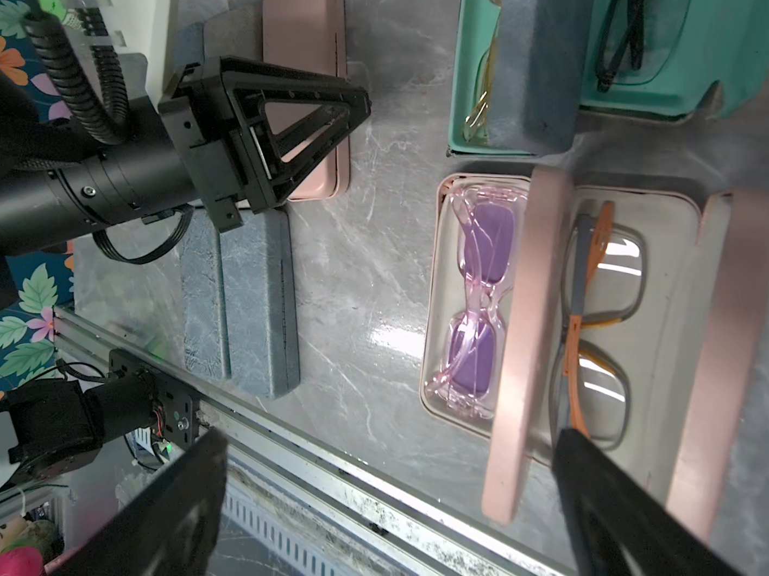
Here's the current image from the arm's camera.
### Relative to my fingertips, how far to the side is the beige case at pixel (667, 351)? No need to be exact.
15 centimetres right

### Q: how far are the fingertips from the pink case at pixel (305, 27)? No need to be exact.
~29 centimetres

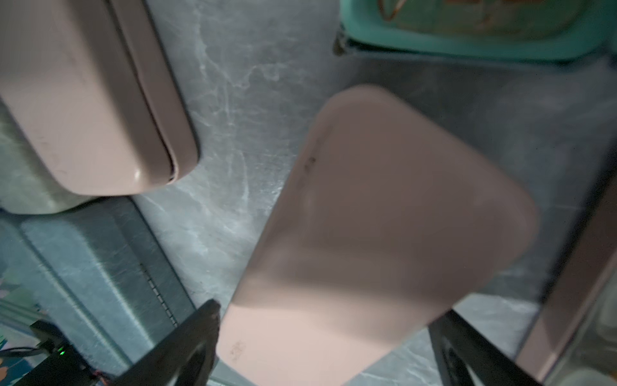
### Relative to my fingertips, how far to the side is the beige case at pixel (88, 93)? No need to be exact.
8 centimetres left

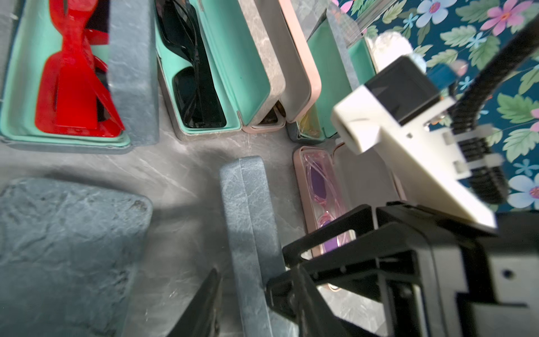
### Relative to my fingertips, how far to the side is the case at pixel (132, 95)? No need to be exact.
6 centimetres left

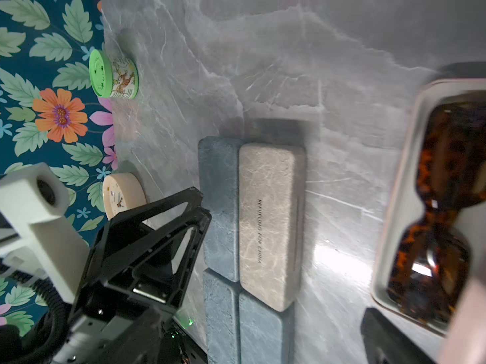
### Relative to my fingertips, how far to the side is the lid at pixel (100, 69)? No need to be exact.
25 centimetres left

